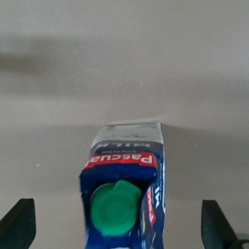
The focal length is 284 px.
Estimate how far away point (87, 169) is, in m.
0.195
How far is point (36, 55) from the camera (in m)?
0.357
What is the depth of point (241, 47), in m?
0.353
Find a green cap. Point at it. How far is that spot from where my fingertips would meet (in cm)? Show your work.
Where the fingertips would meet: pixel (118, 216), depth ≈ 16.4 cm
Green cap: pixel (113, 207), depth ≈ 17.6 cm
Ahead = object depth - fingertip depth = 17.6 - 16.4 = 1.2 cm
Right of the fingertips ≈ -0.4 cm
Down from the fingertips ≈ -0.1 cm
Total distance = sqrt(ahead^2 + right^2 + down^2) = sqrt(1.2^2 + (-0.4)^2 + (-0.1)^2) = 1.3 cm
